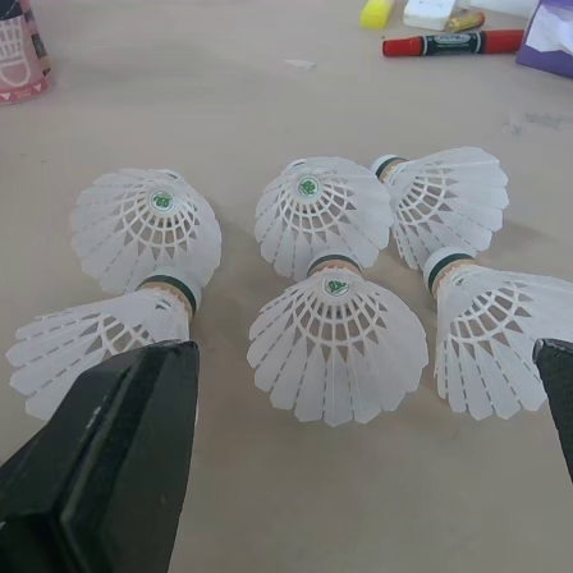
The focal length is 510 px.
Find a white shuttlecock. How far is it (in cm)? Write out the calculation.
Location: (326, 204)
Edges: (255, 229), (390, 202)
Apparent size = √((390 - 255)² + (229 - 202)²) = 138 px
True size ≈ 6.4 cm
Depth = focal length × true size / apparent size = 510 × 6.4 / 138 = 23.7 cm
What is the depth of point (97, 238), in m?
0.220
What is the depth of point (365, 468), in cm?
17.3
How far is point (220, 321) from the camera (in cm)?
22.3
